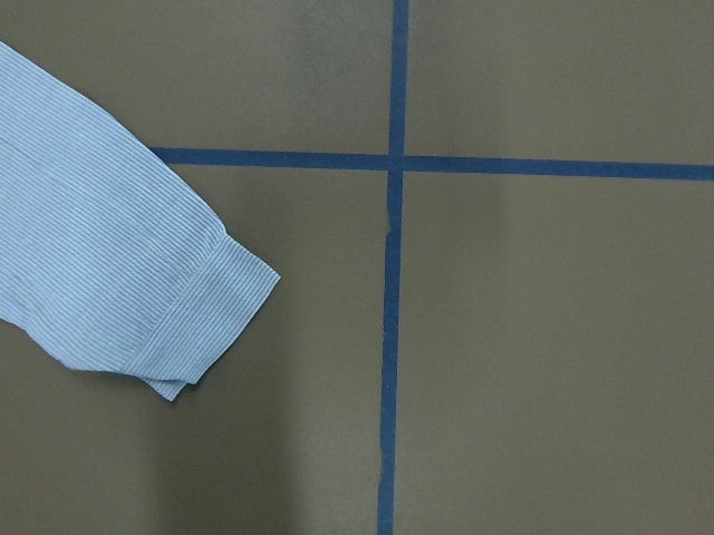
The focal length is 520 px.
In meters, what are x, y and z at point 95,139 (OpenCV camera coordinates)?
(-0.164, -0.079, 0.321)

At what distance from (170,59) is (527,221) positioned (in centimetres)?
24.9

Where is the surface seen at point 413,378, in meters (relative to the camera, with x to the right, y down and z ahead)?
(0.035, 0.072, 0.330)

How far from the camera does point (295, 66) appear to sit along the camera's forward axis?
328 mm

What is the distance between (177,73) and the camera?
32.6cm

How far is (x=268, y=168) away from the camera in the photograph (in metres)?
0.328

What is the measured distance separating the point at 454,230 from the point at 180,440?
0.220m

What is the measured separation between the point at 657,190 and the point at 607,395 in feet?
0.451

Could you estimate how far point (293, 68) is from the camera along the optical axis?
0.328 meters

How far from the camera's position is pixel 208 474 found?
0.327 metres

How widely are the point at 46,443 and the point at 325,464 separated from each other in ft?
0.579

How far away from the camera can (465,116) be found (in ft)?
1.085

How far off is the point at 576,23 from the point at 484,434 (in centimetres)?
27.2

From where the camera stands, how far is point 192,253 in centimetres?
32.5

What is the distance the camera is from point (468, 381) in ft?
1.088

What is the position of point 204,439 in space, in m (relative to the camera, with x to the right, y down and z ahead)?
(-0.098, 0.111, 0.328)

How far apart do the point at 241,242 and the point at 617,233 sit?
0.243m

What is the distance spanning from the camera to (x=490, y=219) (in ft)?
1.087
